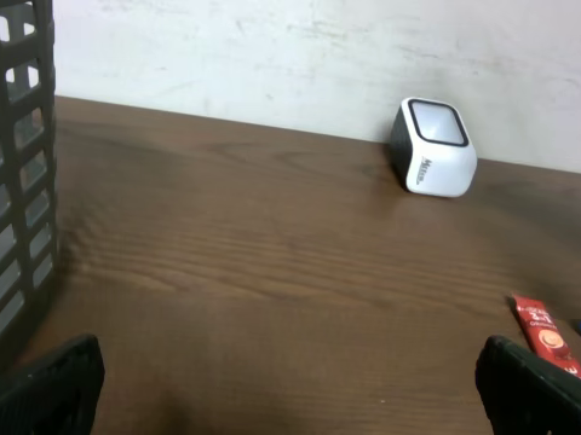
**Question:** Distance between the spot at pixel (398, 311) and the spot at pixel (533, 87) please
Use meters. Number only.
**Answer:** 0.465

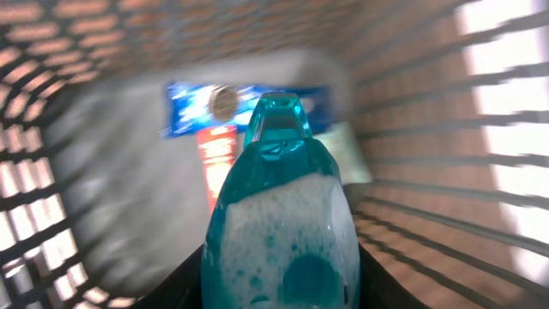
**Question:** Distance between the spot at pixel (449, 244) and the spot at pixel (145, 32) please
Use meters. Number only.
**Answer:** 0.327

